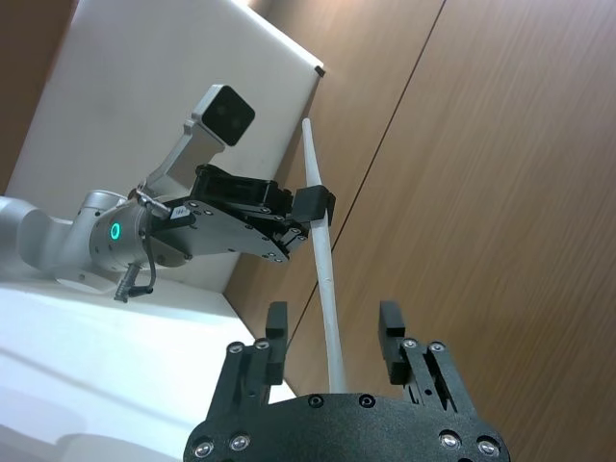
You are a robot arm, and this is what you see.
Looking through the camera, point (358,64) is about 84 cm away.
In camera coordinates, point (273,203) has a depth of 21 cm.
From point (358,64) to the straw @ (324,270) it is 77 cm.
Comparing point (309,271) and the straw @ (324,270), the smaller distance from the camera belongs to the straw @ (324,270).
